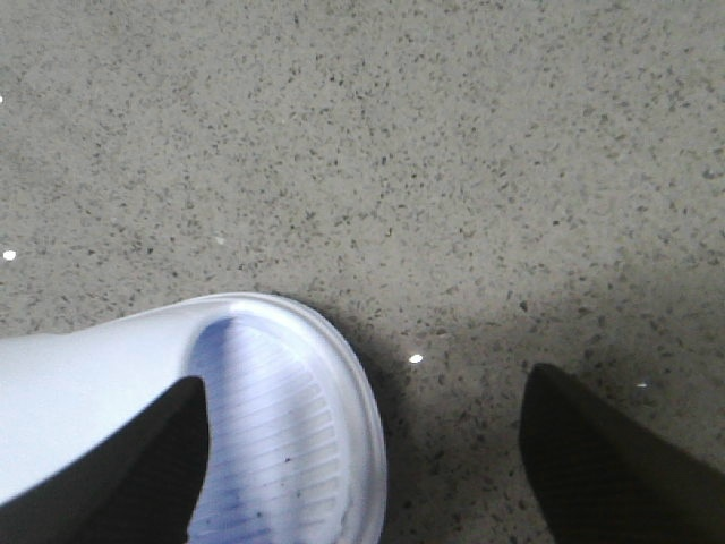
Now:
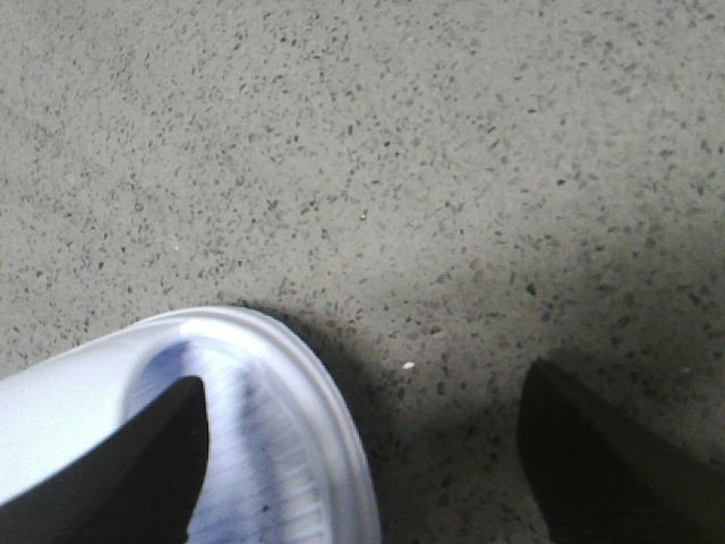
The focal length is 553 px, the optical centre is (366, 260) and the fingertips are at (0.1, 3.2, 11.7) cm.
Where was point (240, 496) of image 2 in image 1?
[265, 450]
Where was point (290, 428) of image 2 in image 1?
[319, 394]
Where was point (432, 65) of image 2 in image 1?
[458, 116]
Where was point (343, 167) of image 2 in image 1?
[375, 190]
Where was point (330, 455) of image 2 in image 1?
[352, 418]
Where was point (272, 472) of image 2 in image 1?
[297, 431]
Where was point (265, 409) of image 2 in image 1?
[298, 377]
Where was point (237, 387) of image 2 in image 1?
[274, 358]
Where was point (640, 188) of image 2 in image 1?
[619, 235]
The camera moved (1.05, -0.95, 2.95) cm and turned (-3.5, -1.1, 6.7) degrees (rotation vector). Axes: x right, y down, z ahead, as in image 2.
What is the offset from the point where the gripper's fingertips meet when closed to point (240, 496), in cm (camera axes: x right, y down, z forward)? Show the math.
In image 1: (265, 450)
Lens distortion: small
Corrected for the turn = (265, 450) rotated by (3.5, 1.1, -6.7) degrees = (298, 422)
Parallax in y = 422 - 496 = -74 px
Pixels from centre = 422 - 260 = 162 px
Depth = (focal length * move down - pixels from centre * move ahead) / parallax = (553 * (-0.95) - 162 * 2.95) / (-74) = (-525.35 - 477.9) / (-74) = -1003.25 / (-74) = 13.6 cm
Right of the camera = (x - centre x) * depth / focal length = (240 - 366) * 13.6 / 553 = -3.1 cm
Down from the camera = (y - centre y) * depth / focal length = (496 - 260) * 13.6 / 553 = 5.8 cm
Offset = (right, down, depth) - fingertips = (-3.1, 5.8, 13.6) - (0.1, 3.2, 11.7) = (-3.2, 2.6, 1.9) cm
Between the fingers? no
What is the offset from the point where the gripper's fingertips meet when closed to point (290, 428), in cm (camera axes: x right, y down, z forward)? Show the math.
In image 1: (319, 394)
Lens distortion: small
Corrected for the turn = (319, 394) rotated by (3.5, 1.1, -6.7) degrees = (344, 363)
Parallax in y = 363 - 428 = -65 px
Pixels from centre = 363 - 260 = 103 px
Depth = (focal length * move down - pixels from centre * move ahead) / parallax = (553 * (-0.95) - 103 * 2.95) / (-65) = (-525.35 - 303.85) / (-65) = -829.2 / (-65) = 12.8 cm
Right of the camera = (x - centre x) * depth / focal length = (290 - 366) * 12.8 / 553 = -1.8 cm
Down from the camera = (y - centre y) * depth / focal length = (428 - 260) * 12.8 / 553 = 3.9 cm
Offset = (right, down, depth) - fingertips = (-1.8, 3.9, 12.8) - (0.1, 3.2, 11.7) = (-1.9, 0.7, 1.1) cm
Between the fingers? maybe
